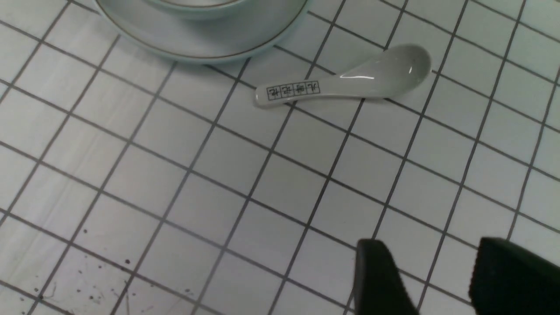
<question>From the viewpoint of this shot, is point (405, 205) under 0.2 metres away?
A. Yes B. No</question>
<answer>B. No</answer>
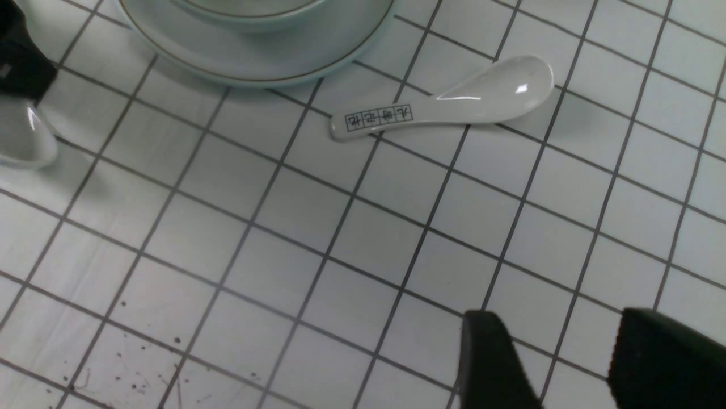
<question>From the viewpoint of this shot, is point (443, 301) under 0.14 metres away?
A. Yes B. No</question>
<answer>B. No</answer>
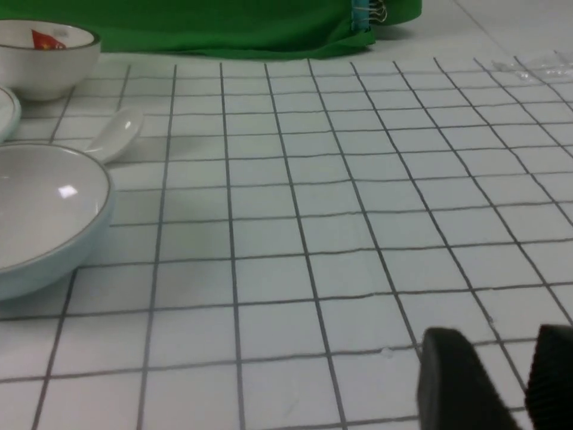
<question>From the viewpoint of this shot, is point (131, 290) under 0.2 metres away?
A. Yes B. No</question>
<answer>B. No</answer>
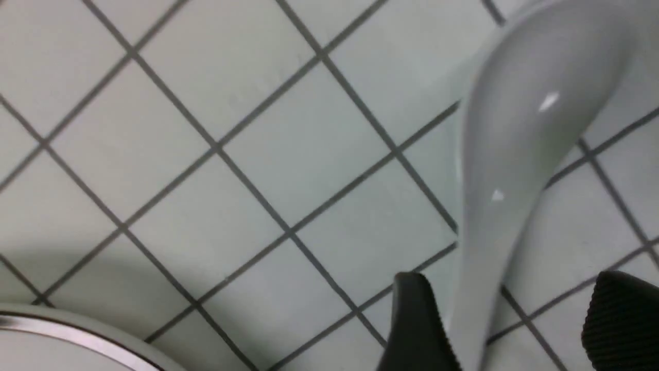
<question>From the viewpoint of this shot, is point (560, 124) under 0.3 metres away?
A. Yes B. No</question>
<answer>A. Yes</answer>
